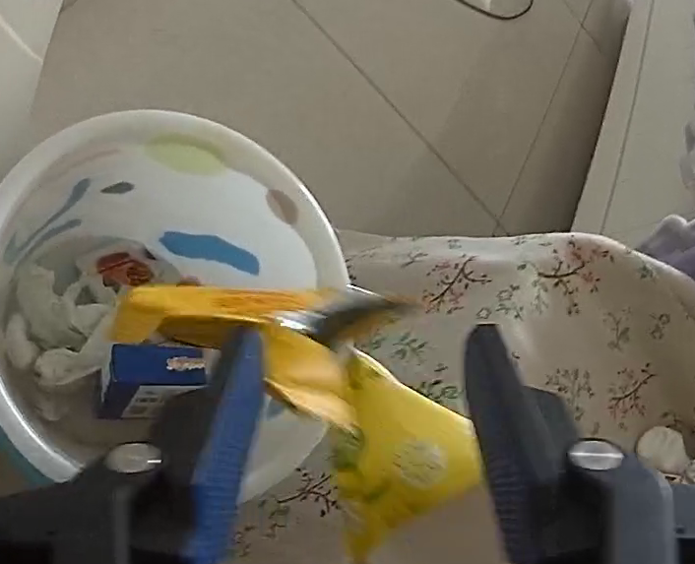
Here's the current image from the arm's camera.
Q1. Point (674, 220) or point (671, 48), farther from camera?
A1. Point (671, 48)

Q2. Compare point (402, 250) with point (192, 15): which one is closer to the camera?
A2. Point (402, 250)

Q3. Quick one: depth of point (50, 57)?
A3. 520 millimeters

